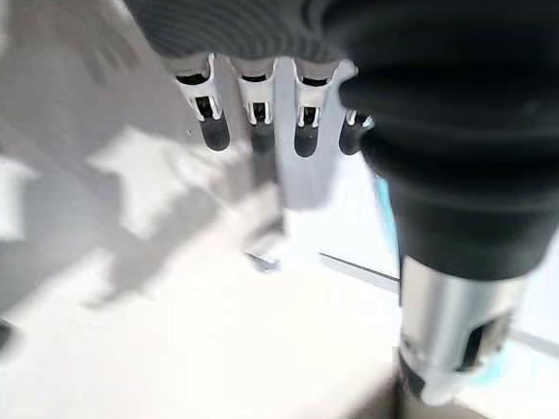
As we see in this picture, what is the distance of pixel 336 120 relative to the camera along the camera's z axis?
43.2cm

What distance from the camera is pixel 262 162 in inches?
28.45

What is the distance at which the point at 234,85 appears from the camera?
2.179ft

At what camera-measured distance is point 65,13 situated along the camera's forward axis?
0.507 m

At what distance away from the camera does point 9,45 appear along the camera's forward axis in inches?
18.50

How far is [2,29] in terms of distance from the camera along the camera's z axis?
0.465 meters

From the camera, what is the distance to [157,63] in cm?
59.0

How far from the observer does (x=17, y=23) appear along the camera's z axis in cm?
47.5
